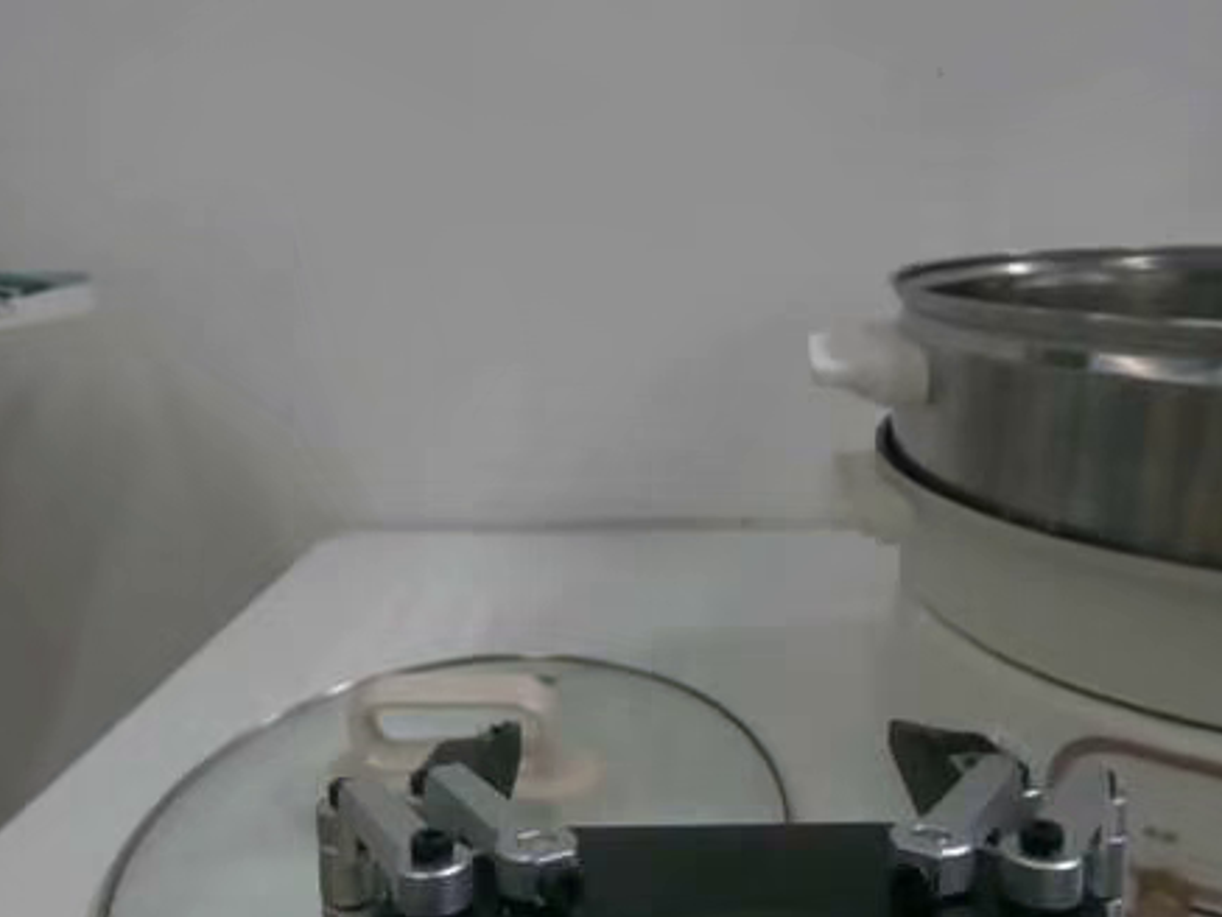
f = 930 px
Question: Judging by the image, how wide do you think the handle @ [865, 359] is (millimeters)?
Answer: 44 millimeters

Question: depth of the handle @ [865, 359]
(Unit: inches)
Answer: 14.2 inches

